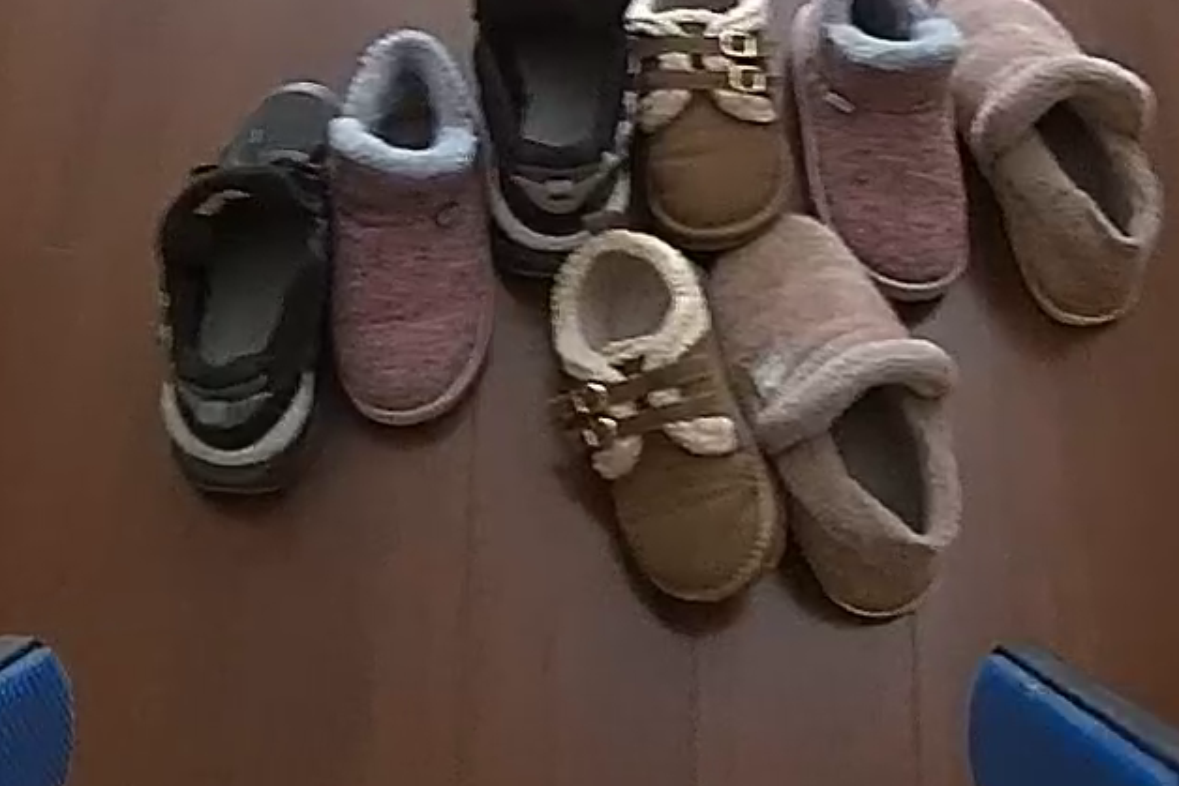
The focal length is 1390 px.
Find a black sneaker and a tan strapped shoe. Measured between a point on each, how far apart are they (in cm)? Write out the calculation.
Black sneaker: pixel (244, 306), depth ≈ 85.8 cm
Tan strapped shoe: pixel (667, 419), depth ≈ 83.0 cm
Gap in the image plane ≈ 26.9 cm
Depth gap = 85.8 − 83.0 = 2.8 cm
Straight-line distance = √(gap in the image plane² + depth gap²) = √(26.9² + 2.8²) = 27.0 cm
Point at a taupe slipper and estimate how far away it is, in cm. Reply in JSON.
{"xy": [1071, 156], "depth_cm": 93.3}
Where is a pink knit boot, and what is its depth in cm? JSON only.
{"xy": [408, 231], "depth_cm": 89.0}
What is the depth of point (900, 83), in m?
0.913
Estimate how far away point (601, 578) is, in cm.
88.6
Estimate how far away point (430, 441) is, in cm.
92.3
